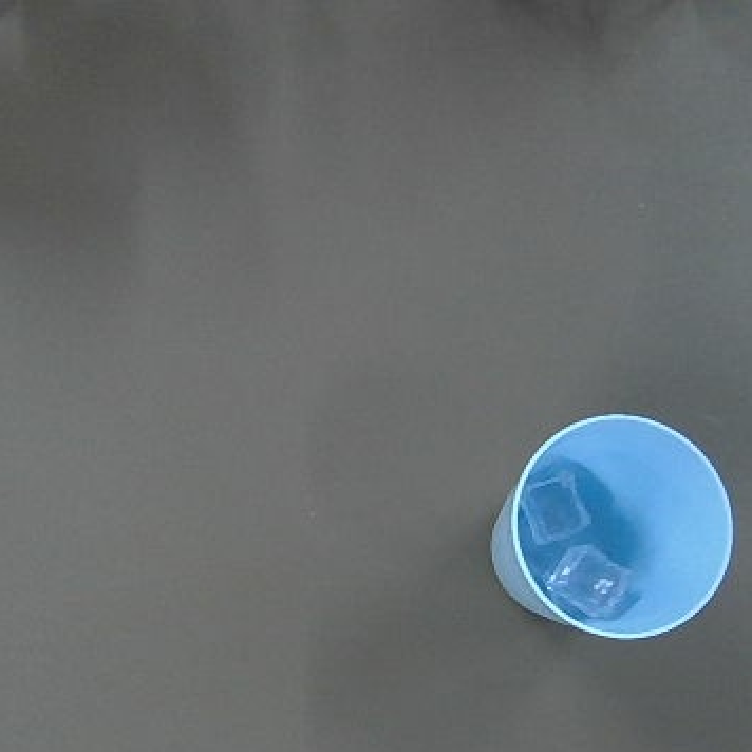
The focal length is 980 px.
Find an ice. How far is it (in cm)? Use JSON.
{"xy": [556, 516], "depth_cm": 38.5}
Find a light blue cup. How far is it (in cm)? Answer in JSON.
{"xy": [668, 508], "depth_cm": 36.8}
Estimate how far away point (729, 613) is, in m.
0.42
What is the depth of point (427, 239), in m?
0.43
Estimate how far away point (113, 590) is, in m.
0.40
